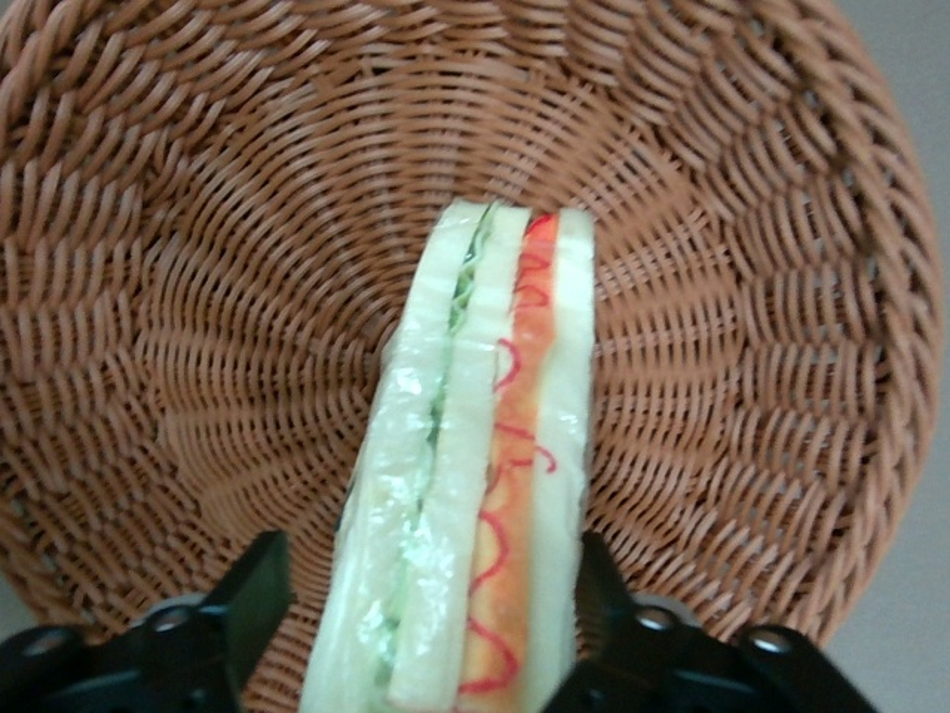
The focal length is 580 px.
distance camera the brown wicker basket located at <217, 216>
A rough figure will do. 20 cm.
